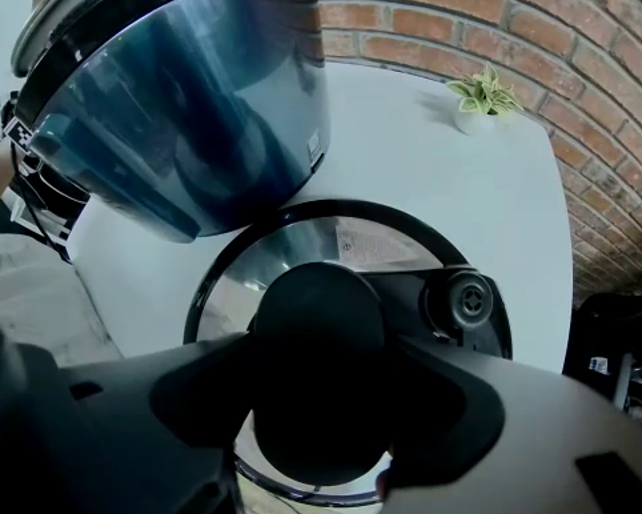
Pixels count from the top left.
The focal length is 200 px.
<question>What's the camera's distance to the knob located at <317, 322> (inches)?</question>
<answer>Roughly 3.8 in.</answer>
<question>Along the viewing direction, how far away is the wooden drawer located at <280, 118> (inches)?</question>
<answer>No wooden drawer in view, so I can't say.</answer>
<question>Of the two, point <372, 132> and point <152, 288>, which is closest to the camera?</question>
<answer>Looks like point <152, 288>.</answer>
